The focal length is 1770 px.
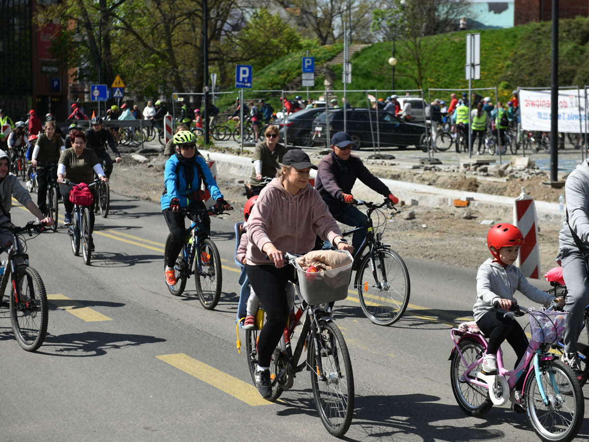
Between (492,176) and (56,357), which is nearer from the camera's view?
(56,357)

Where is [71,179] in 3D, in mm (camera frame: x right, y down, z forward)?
(-3387, -627, 26982)

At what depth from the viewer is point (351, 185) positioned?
19.0 meters

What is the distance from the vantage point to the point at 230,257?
25.8 m

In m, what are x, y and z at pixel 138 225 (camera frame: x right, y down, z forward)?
(-2.94, 0.09, 33.49)

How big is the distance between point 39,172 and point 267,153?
8.35m

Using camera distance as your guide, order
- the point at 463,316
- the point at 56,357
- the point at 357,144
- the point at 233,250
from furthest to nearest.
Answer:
the point at 357,144 → the point at 233,250 → the point at 463,316 → the point at 56,357

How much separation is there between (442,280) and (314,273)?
11.9 metres

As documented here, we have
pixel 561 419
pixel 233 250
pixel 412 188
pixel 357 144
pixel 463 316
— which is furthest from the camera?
pixel 357 144

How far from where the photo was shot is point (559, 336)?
11.1 metres

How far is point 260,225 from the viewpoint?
1110cm

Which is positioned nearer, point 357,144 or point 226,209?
point 226,209

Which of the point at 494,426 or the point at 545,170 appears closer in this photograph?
the point at 494,426

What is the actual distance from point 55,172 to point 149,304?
42.4ft

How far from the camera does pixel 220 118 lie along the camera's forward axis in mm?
75918

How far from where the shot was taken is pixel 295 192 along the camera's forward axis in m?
11.4

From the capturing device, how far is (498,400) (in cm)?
1079

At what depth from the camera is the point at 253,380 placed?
1237cm

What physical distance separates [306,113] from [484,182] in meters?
20.0

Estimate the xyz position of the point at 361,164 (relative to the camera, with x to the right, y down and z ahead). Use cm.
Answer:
(71, -59, 1856)

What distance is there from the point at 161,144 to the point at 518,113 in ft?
66.4

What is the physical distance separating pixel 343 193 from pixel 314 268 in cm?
741

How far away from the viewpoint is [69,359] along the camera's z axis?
1468cm
